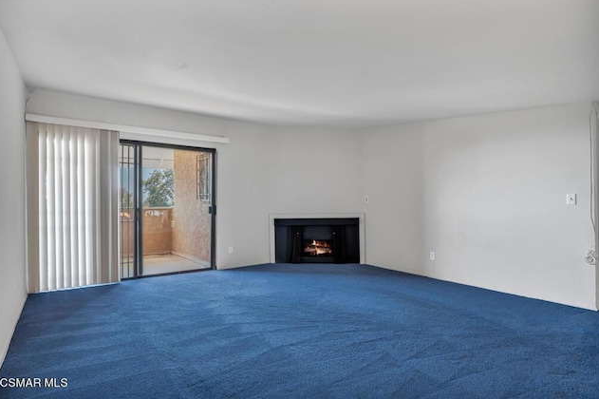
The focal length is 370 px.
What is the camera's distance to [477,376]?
8.28 ft

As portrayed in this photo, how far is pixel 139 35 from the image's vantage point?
275 cm

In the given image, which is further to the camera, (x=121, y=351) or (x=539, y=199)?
(x=539, y=199)

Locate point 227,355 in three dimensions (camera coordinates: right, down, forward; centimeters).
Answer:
(-55, 120, 283)

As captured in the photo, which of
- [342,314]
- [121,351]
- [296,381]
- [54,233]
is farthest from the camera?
[54,233]

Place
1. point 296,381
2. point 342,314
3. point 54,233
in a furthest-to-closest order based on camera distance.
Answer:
1. point 54,233
2. point 342,314
3. point 296,381

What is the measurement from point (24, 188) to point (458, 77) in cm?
475

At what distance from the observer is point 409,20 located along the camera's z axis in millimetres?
2441

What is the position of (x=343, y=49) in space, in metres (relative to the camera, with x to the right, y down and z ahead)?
(0.35, -1.20, 2.96)

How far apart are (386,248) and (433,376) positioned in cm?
384

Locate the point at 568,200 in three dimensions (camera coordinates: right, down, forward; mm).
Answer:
(3164, 16, 4324)

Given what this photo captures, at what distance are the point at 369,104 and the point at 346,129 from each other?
1.90m

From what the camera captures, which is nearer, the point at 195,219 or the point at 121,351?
the point at 121,351

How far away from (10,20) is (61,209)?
2561 millimetres

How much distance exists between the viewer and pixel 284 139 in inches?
261

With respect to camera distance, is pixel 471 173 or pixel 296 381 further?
pixel 471 173

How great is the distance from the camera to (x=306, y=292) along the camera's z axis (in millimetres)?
4687

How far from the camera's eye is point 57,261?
4.51 m

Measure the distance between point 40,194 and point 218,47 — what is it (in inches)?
120

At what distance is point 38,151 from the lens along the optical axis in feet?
14.3

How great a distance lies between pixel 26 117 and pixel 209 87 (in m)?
2.15

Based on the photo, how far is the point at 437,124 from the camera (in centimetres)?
560

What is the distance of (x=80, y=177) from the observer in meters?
4.69
